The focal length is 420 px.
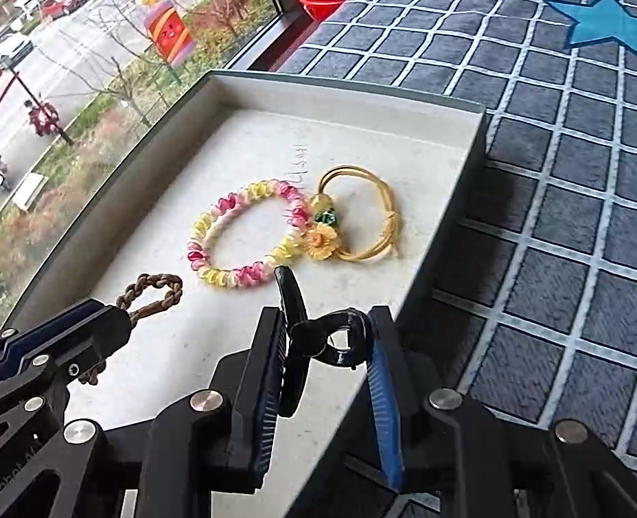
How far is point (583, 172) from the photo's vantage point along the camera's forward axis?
0.198 meters

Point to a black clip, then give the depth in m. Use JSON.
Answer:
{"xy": [317, 341], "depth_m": 0.116}

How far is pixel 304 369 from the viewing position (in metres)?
0.120

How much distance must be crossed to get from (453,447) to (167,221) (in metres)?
0.236

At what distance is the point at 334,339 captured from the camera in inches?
4.61

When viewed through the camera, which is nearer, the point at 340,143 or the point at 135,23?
the point at 340,143

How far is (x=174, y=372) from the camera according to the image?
20.2cm

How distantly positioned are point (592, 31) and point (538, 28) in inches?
1.94

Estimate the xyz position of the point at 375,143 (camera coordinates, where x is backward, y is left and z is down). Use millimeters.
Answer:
(-249, -35, -70)

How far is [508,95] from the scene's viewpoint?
24.4cm

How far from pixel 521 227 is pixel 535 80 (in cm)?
12.5

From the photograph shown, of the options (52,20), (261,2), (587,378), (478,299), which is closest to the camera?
(587,378)

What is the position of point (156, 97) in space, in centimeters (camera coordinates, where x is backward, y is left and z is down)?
(-93.5, 40.4, -39.0)

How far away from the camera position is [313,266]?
0.214 meters

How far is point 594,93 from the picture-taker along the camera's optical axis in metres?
0.223

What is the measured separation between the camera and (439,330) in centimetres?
18.3

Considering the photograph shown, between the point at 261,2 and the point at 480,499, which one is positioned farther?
the point at 261,2

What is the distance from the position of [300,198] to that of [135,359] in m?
0.128
